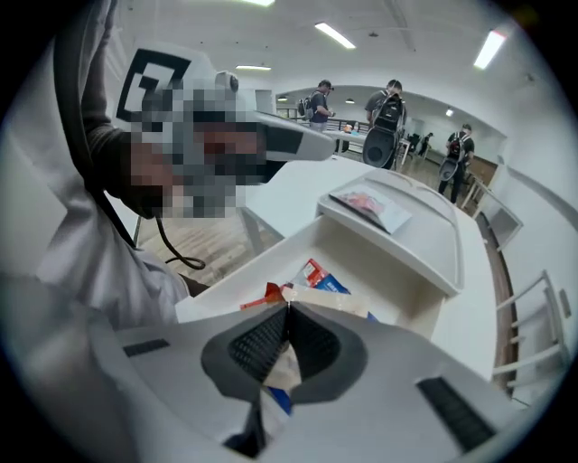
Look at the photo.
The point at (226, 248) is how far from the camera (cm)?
Roughly 120.6 cm.

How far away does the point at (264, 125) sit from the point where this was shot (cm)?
Roughly 8.3 cm.

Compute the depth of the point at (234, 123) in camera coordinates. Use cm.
Roughly 7.6 cm.

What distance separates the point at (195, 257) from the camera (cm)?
Roughly 113.0 cm.

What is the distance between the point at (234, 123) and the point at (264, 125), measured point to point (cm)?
Roughly 2.1 cm.

